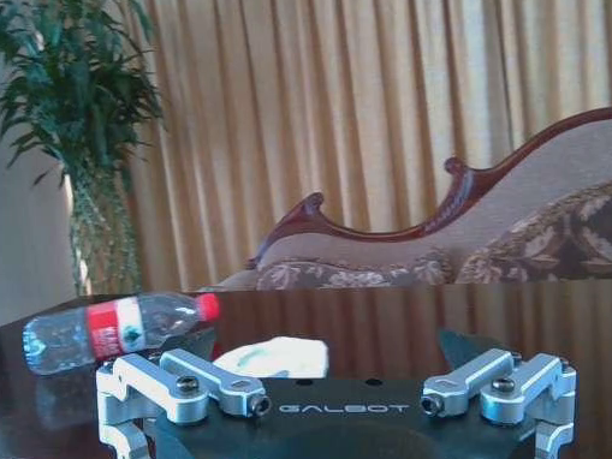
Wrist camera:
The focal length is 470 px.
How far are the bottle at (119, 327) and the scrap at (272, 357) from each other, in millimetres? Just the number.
218
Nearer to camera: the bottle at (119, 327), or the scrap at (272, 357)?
scrap
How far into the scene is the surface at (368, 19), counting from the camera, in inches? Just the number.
88.4
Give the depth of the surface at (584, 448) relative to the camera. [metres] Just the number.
0.286
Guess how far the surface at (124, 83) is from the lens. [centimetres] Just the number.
201.6
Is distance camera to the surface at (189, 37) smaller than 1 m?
no
